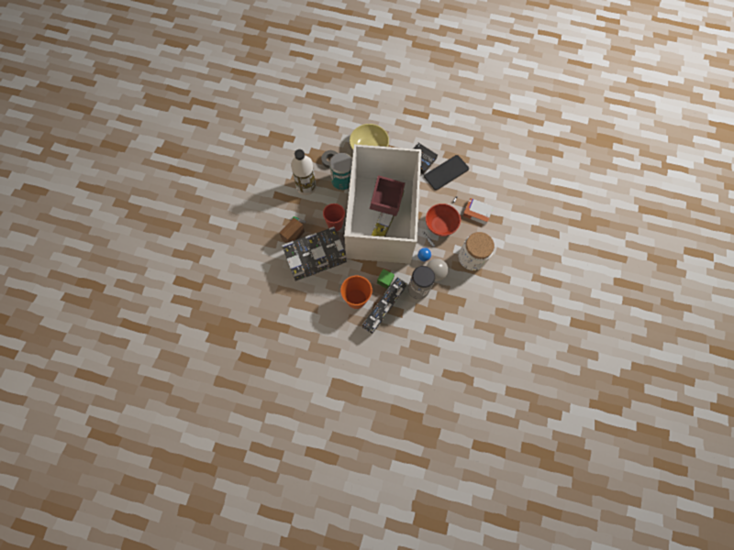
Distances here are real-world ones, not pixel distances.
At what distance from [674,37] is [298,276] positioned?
66.92 inches

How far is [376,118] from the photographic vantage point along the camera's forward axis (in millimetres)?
1614

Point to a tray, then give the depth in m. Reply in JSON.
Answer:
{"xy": [387, 195], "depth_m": 1.452}

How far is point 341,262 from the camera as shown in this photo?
4.642 feet

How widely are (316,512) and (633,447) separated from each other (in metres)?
0.877

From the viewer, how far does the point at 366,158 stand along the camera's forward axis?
4.683 ft

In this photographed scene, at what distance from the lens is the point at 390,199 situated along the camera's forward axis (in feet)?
4.756

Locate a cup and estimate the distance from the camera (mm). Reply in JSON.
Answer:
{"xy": [334, 215], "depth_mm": 1463}

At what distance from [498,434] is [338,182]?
88.8cm

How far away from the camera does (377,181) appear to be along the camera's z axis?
55.74 inches

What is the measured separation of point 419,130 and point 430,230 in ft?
1.318

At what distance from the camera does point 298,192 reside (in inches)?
59.37

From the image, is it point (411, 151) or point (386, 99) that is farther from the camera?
point (386, 99)

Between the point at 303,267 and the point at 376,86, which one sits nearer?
the point at 303,267

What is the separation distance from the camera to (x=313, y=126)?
159.8 cm

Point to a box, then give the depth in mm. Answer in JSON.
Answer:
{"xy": [315, 254], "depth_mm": 1371}

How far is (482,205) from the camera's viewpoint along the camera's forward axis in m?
1.482

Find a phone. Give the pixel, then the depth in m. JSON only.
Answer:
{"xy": [446, 172], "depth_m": 1.536}

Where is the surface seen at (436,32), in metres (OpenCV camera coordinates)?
(0.263, -0.921, 1.750)

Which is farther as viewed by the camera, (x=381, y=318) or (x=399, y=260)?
(x=399, y=260)

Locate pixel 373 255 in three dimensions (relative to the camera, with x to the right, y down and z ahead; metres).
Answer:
(0.021, -0.060, 1.393)
